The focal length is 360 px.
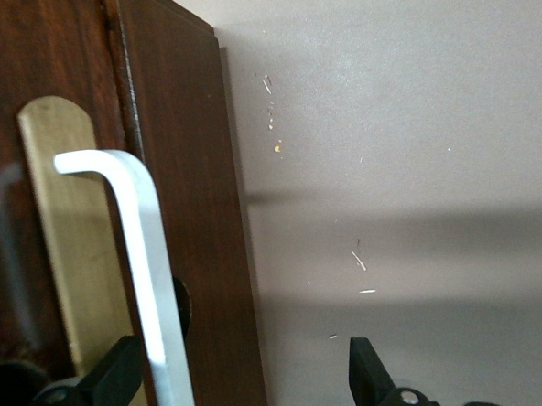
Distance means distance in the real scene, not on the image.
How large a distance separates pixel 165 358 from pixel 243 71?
206mm

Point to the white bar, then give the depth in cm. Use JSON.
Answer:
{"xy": [147, 261], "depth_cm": 11.9}

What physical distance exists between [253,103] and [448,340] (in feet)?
0.715

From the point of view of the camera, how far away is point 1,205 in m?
0.108

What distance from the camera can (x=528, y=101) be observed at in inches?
8.14

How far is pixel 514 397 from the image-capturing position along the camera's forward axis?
235 millimetres

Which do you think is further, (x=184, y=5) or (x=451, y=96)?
(x=184, y=5)

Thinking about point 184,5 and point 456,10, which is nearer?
point 456,10

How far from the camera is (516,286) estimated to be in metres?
0.224

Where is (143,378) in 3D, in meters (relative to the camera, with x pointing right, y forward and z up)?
(-0.056, 0.151, -0.076)

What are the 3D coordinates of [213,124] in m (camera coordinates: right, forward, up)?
(-0.038, 0.239, 0.052)

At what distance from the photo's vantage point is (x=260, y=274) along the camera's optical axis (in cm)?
28.4

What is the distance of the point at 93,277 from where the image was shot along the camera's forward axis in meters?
0.134

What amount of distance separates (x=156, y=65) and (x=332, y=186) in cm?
13.8

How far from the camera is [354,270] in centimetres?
25.8

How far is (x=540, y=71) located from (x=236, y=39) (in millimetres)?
192

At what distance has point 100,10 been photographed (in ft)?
0.508

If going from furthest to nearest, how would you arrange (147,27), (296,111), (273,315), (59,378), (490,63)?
(273,315)
(296,111)
(490,63)
(147,27)
(59,378)
